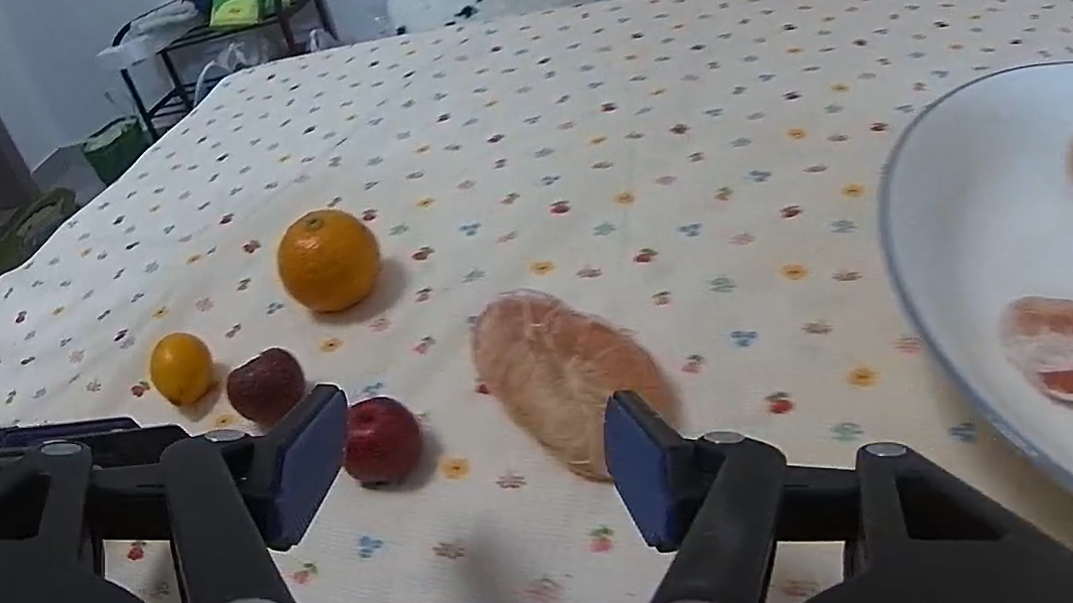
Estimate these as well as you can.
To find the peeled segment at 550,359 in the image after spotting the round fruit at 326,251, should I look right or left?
right
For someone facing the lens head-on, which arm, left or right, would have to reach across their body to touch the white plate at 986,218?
right
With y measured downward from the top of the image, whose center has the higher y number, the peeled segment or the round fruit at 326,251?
the peeled segment
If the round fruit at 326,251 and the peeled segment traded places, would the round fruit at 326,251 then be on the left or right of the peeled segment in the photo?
right
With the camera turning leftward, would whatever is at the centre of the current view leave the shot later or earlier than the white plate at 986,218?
later
